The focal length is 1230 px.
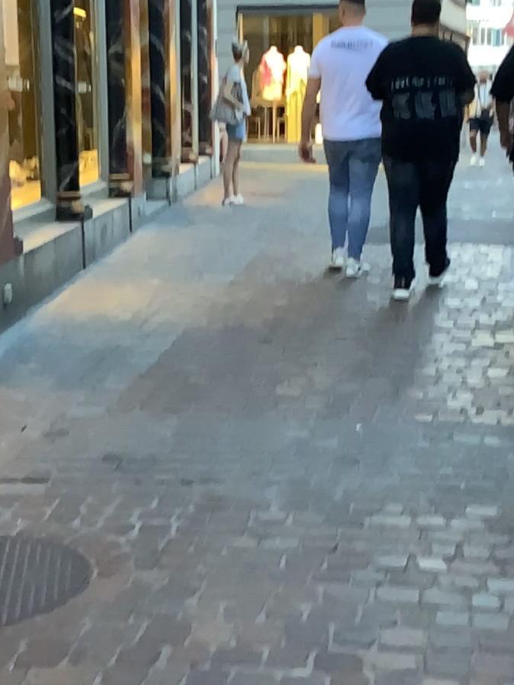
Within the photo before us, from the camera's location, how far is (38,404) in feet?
16.0

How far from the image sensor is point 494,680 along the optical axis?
2.56m

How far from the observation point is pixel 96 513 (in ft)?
12.0

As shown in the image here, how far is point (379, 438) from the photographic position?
170 inches

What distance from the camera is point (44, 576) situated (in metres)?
3.19

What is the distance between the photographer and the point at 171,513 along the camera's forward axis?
11.9 feet

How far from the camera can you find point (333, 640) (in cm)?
275
